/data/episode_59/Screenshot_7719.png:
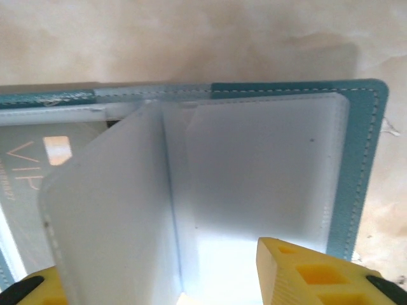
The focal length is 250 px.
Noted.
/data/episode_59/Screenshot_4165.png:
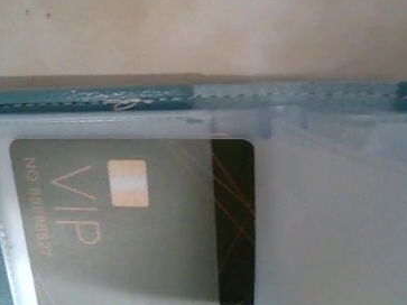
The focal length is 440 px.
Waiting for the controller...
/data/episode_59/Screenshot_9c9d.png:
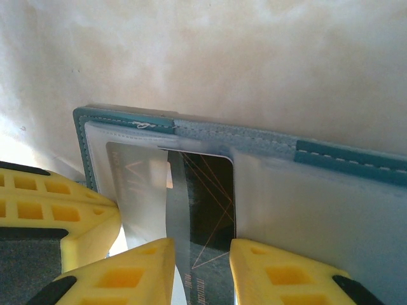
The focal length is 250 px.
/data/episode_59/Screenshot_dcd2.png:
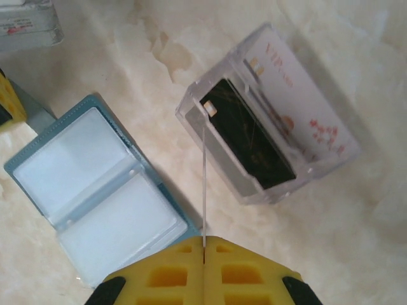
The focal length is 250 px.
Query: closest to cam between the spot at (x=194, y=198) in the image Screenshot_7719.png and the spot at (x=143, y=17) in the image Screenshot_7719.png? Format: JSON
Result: {"estimate": "spot at (x=143, y=17) in the image Screenshot_7719.png"}
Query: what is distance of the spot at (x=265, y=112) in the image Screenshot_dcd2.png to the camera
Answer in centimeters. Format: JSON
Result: {"estimate_cm": 18.9}
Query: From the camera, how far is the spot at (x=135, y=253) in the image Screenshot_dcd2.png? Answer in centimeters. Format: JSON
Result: {"estimate_cm": 20.7}
